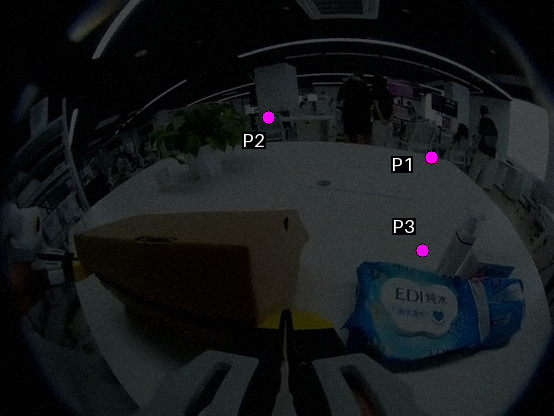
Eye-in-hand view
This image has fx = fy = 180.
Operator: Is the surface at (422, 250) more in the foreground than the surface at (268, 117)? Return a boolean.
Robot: true
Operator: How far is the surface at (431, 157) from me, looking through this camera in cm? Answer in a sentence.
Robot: The range from the camera to the surface at (431, 157) is 71.4 centimeters.
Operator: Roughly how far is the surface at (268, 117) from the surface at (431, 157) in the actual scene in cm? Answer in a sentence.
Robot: The surface at (431, 157) lies at a distance from the surface at (268, 117) of about 287.3 centimeters.
